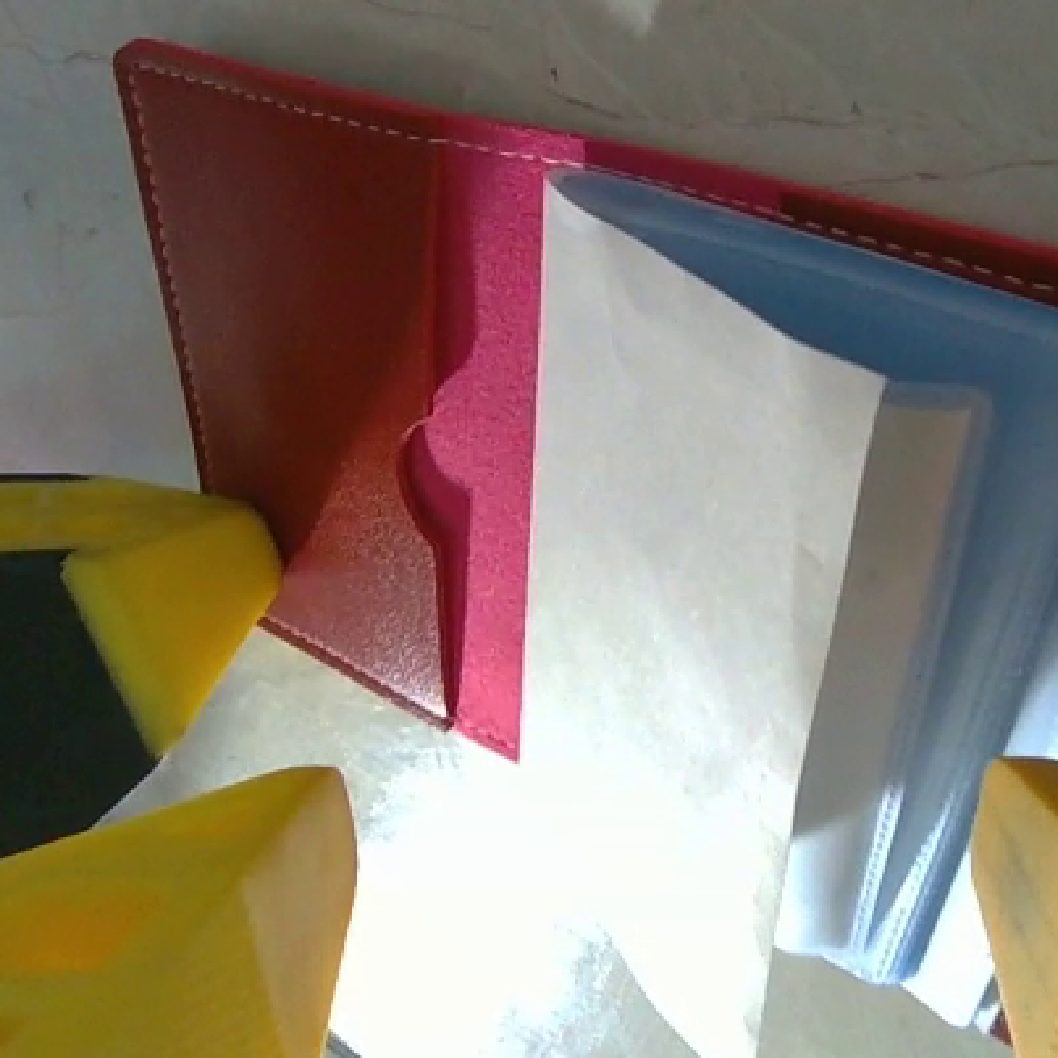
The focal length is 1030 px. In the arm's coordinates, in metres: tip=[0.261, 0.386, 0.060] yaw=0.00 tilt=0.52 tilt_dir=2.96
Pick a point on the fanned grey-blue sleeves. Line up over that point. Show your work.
Fanned grey-blue sleeves: at (1051, 481)
Going straight down, the gripper lands at: (788, 656)
Offset right in the image ≈ 0.025 m
Offset up in the image ≈ 0.024 m
Image right, in the arm's axes = (cos(yaw), sin(yaw)) = (cos(0.00), sin(0.00)) = (1.000, 0.000)
Image up, in the arm's axes = (-sin(yaw), cos(yaw)) = (0.000, 1.000)
Move = offset right · image right + offset up · image up = 0.025 · (1.000, 0.000) + 0.024 · (0.000, 1.000) = (0.025, 0.024) m
Target = tip + move = (0.261, 0.386) + (0.025, 0.024) = (0.286, 0.410) m
Distance to move = √(0.025² + 0.024²) = 0.035 m
Lined up to begin with (within 0.02 m)? 0.035 ≥ 0.02, so no
